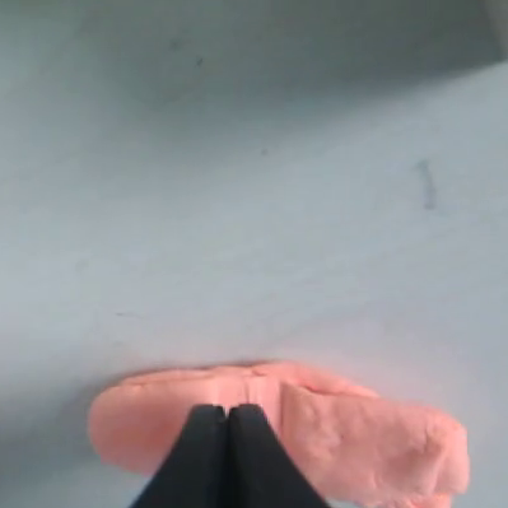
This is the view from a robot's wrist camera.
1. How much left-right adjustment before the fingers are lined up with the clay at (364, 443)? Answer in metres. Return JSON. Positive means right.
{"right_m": 0.027}
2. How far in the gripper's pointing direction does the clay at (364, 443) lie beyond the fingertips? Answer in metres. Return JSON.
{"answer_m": 0.005}
